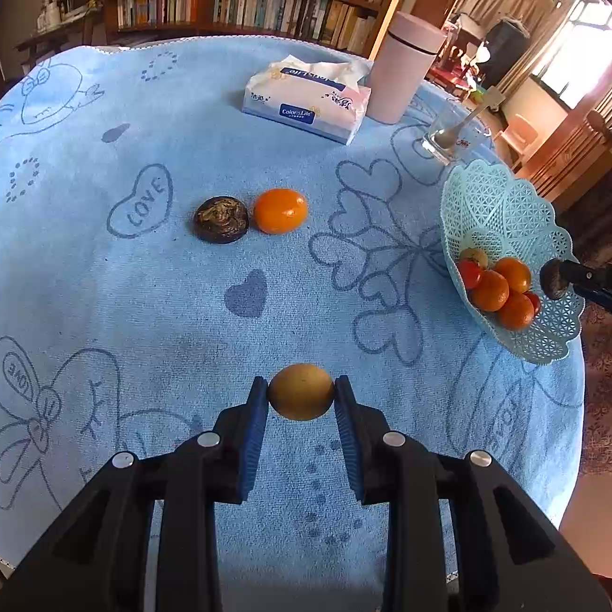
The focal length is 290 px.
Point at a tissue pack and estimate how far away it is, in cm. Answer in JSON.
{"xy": [320, 98], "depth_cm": 23.5}
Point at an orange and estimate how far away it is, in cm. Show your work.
Position in the image: (281, 211)
Endpoints: (253, 211), (307, 211)
Apparent span = 307 - 253 = 54 px
Physical span ≈ 4.0 cm
Depth = focal length * physical span / apparent span = 290 * 4.0 / 54 = 21.5 cm
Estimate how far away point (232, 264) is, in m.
0.209
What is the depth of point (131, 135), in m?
0.227
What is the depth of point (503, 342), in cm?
18.6
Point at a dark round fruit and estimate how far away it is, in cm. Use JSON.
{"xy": [221, 220], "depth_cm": 19.6}
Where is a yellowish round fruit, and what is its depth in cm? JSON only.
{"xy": [302, 391], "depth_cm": 11.3}
